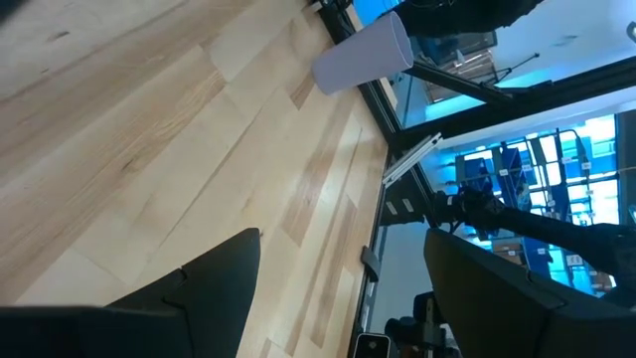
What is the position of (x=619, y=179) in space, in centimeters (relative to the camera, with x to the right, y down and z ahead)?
(364.2, -3.2, 387.0)

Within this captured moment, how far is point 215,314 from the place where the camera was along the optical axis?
0.224 ft

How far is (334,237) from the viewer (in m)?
0.430

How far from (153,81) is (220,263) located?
0.762 ft

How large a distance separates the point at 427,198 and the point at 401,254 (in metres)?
2.243

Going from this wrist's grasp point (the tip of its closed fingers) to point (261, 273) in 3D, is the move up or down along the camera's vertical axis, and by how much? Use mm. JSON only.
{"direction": "down", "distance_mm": 69}

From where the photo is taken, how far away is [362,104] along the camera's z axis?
615mm

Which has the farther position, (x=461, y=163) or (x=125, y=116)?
(x=461, y=163)

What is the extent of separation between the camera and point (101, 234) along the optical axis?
0.662 ft

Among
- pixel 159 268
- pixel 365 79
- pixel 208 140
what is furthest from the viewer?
pixel 365 79

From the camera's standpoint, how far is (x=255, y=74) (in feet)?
1.201

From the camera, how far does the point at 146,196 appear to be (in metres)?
0.231

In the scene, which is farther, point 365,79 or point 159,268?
point 365,79

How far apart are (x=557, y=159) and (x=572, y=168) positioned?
201mm

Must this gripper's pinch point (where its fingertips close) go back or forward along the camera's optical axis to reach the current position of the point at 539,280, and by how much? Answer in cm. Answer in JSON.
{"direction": "back", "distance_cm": 3.9}

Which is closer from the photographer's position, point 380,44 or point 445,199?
point 380,44

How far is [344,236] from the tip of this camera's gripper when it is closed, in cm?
34.7

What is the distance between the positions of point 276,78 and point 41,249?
0.296 meters

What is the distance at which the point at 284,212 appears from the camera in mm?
356

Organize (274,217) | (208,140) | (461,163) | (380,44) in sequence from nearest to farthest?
(208,140)
(274,217)
(380,44)
(461,163)

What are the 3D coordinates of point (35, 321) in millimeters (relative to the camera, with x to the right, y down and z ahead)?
(-30, 15, 34)

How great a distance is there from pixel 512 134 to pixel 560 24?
1.348 metres

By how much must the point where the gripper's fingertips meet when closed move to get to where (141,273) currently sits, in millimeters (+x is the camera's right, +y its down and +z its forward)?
(-131, 43, 107)

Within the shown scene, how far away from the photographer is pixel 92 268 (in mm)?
194

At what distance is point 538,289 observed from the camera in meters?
0.066

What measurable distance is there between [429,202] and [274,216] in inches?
21.52

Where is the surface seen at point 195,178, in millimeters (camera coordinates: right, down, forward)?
(-104, -3, 269)
